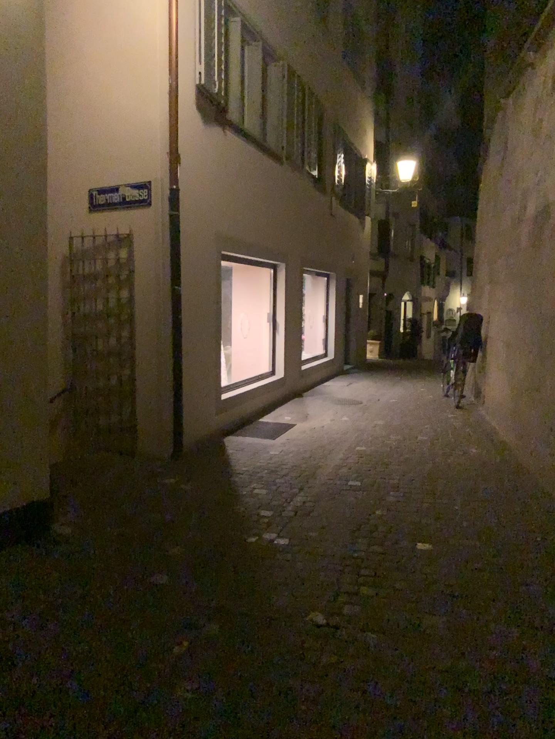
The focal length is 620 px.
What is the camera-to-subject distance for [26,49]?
11.8 ft

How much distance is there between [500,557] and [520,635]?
83 centimetres

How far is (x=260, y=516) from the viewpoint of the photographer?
435 cm

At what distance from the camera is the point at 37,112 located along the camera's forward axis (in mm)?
3686

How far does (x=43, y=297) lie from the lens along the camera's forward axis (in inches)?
156

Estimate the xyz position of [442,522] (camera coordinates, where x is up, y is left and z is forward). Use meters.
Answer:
(-1.08, -1.12, 4.14)

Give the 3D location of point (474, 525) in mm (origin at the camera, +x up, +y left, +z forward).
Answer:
(-1084, -1305, 4070)

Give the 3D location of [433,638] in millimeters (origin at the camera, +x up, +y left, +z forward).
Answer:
(-1262, -717, 2811)

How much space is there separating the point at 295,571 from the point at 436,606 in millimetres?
822

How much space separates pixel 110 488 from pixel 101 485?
0.28ft

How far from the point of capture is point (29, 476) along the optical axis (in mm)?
3898

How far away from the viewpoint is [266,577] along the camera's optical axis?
3.45 meters

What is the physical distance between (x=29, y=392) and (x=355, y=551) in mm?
2240

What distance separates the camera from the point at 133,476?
16.0ft

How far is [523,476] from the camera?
4.99 metres

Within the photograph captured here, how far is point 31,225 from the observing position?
3.71 m
